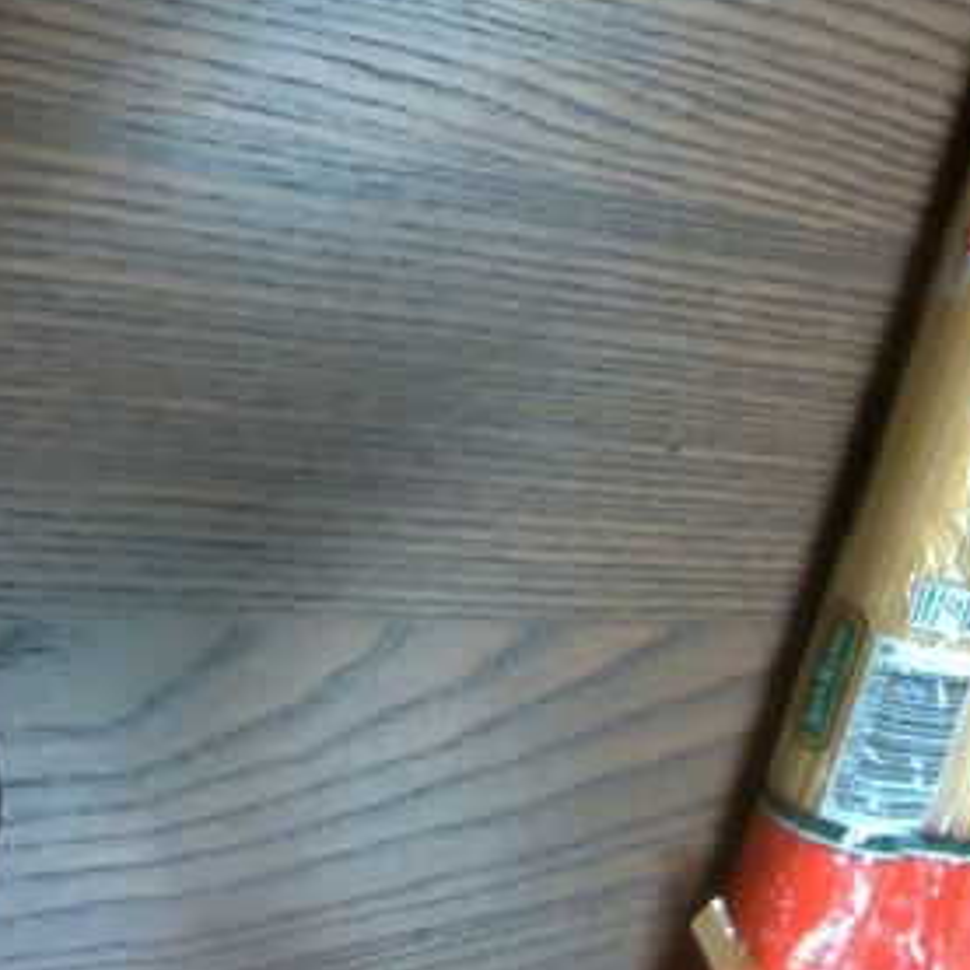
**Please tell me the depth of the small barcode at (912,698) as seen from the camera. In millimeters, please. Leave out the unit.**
245

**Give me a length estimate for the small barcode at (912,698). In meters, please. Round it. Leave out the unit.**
0.04

